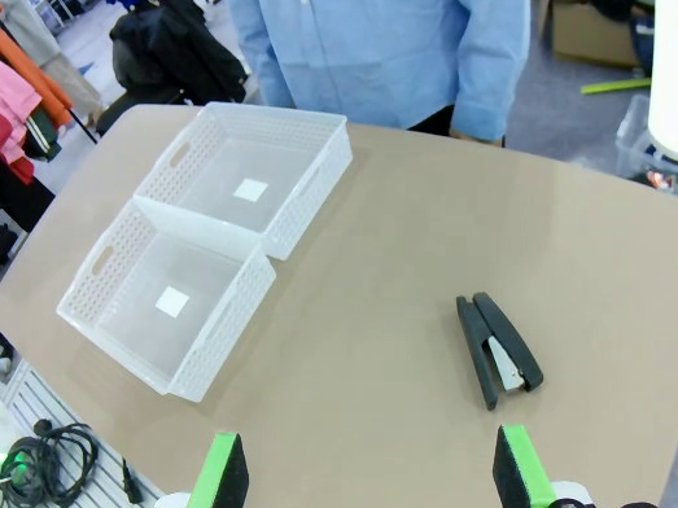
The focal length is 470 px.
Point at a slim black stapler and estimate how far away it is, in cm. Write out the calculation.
Pixel: (501, 350)
Edges: (470, 354), (520, 337)
Size in pixels = √((520 − 470)² + (354 − 337)²) = 53 px
Real size ≈ 5.3 cm
Depth = focal length × real size / size in pixels = 470 × 5.3 / 53 = 47.0 cm
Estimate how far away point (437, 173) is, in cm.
61.1
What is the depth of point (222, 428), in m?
0.526
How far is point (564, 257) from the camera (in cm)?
50.7
